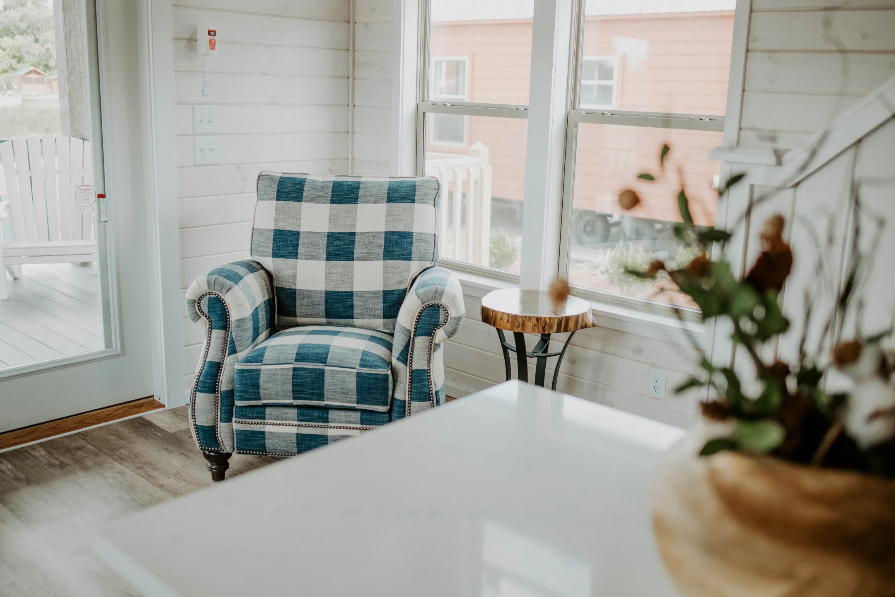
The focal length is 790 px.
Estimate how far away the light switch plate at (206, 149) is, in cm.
336.7
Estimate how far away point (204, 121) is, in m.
3.34
